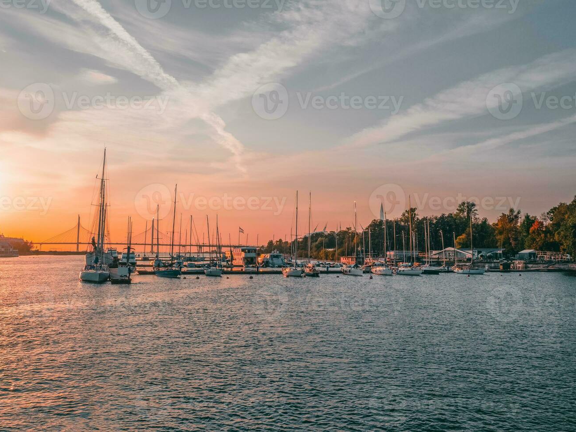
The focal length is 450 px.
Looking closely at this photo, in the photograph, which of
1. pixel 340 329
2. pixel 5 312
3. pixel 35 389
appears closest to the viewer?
pixel 35 389

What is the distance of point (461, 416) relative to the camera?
23770 mm

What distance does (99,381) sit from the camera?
29457mm

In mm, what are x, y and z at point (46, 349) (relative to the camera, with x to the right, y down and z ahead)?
(-20195, 11206, 38172)

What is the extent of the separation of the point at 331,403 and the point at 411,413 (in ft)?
14.7

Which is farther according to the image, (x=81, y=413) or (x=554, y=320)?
(x=554, y=320)

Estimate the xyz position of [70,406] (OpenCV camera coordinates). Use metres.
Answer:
(-11.93, 10.50, 25.07)

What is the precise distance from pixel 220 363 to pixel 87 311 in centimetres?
3289

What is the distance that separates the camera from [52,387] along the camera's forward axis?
2834cm

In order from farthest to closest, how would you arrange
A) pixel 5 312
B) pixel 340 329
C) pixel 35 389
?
pixel 5 312
pixel 340 329
pixel 35 389

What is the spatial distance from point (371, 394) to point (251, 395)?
720 cm

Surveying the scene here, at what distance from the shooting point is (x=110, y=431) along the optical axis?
21.9 m

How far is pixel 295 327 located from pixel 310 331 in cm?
297

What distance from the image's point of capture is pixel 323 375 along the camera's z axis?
3072 cm

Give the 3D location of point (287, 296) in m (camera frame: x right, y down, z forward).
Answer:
(-0.12, 14.03, 78.15)

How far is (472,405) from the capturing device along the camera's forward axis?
25237 millimetres

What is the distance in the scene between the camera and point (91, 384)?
28949 millimetres

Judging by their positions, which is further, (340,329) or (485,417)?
(340,329)

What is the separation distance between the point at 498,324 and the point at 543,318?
28.7 feet

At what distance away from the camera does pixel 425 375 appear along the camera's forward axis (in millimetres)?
30690

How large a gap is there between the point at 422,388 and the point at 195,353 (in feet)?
59.9

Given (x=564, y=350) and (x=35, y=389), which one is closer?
(x=35, y=389)

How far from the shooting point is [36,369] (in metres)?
32.2
